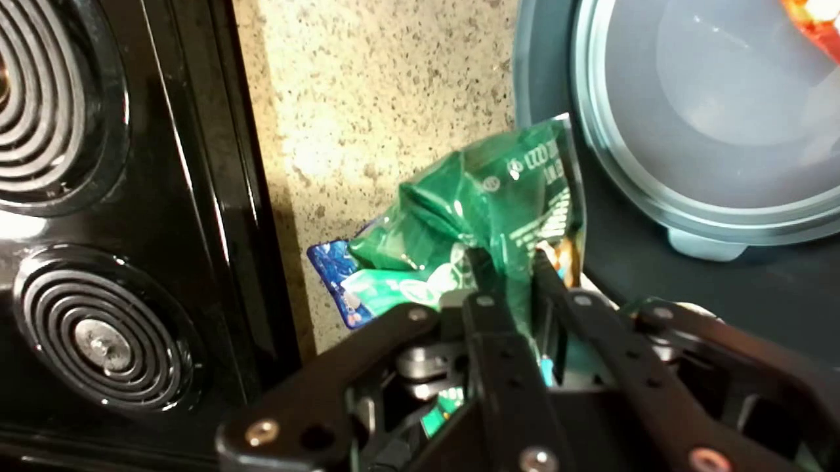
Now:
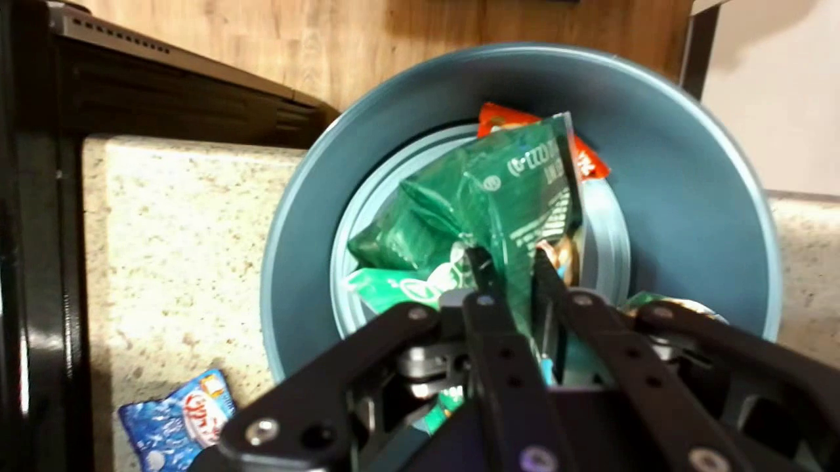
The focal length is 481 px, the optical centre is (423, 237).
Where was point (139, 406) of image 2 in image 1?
[322, 247]
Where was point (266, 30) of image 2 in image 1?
out of view
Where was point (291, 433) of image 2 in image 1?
on the gripper
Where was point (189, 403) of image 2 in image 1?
hidden
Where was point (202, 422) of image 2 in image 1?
hidden
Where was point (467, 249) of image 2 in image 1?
moved
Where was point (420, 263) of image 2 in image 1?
moved
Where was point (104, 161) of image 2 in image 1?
out of view
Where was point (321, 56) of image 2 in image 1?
out of view
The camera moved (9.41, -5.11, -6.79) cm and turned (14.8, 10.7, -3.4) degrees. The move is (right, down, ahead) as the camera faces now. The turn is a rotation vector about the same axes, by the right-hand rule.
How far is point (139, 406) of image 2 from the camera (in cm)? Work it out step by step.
In image 1: (322, 247)
Lens distortion: small
Corrected for the turn = (322, 247) rotated by (-14.8, -10.7, 3.4) degrees = (212, 370)
Shift in x = 212 - 139 = 73 px
Pixels from centre = 212 - 423 = -211 px
Depth = (focal length * move right - pixels from centre * move ahead) / shift = (481 * 9.41 - (-211) * (-6.79)) / 73 = (4526.21 - 1432.69) / 73 = 3093.52 / 73 = 42.4 cm
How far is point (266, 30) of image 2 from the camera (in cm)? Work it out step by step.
In image 1: out of view, so can't triangulate
Estimated depth ~ 116.1 cm
